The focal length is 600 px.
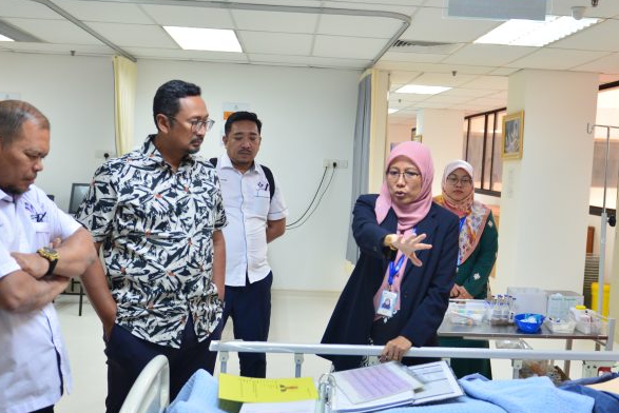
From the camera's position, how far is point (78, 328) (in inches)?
210

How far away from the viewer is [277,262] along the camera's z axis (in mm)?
7329

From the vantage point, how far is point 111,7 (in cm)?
469

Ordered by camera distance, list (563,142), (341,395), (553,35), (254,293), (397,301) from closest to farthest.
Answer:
(341,395) < (397,301) < (254,293) < (553,35) < (563,142)

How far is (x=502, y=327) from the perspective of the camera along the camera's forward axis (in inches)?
126

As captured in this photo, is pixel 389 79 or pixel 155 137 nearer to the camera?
pixel 155 137

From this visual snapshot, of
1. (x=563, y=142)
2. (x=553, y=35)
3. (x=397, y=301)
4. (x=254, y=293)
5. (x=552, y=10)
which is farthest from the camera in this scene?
(x=563, y=142)

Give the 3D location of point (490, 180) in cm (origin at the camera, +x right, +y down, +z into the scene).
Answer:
(341, -48, 1123)

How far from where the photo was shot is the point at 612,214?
6.68 metres

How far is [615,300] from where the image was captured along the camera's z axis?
5254 mm

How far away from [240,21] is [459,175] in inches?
92.4

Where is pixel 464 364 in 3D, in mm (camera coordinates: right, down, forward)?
(834, 848, 3199)

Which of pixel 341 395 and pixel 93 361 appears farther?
pixel 93 361

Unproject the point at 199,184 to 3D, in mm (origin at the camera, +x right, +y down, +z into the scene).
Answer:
(-413, -81, 2281)

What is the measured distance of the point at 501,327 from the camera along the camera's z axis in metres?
3.19

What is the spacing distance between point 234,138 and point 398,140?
14392 mm

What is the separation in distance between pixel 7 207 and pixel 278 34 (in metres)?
4.01

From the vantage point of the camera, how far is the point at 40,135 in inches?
67.0

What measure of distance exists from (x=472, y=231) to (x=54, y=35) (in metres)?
4.57

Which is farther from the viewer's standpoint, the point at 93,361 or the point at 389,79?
the point at 389,79

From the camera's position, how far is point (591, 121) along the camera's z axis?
21.1 ft

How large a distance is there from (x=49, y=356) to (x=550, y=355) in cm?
184

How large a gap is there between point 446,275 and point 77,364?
10.3ft
